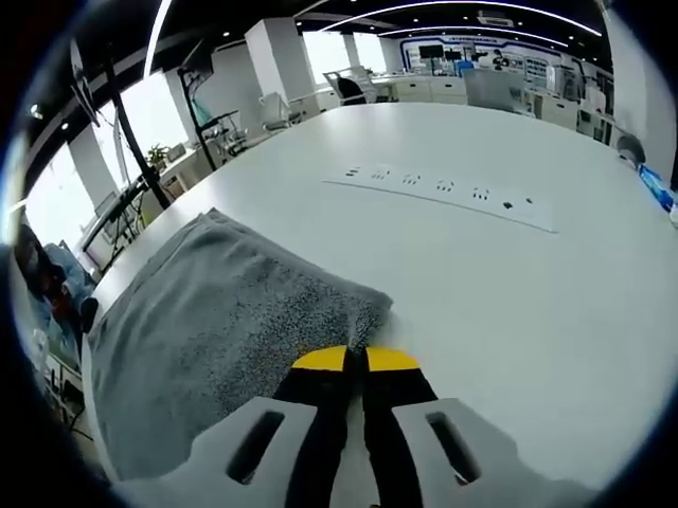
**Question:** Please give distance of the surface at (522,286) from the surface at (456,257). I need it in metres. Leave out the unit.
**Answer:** 0.059

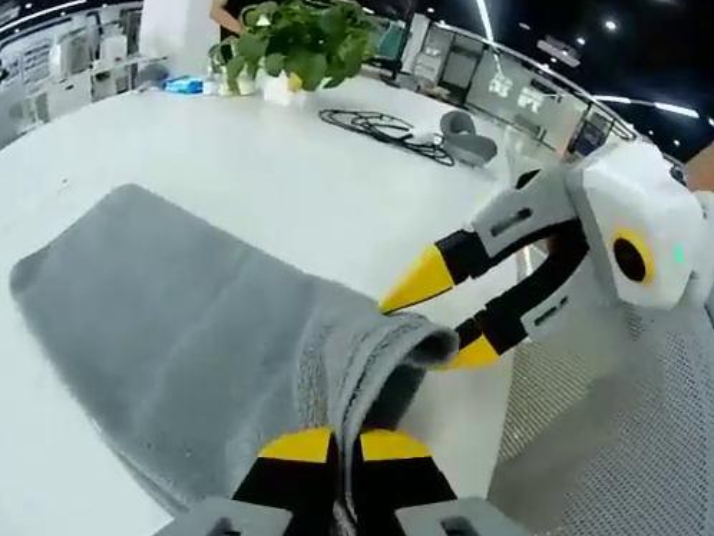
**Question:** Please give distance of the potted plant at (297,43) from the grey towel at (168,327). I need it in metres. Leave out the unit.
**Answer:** 0.617

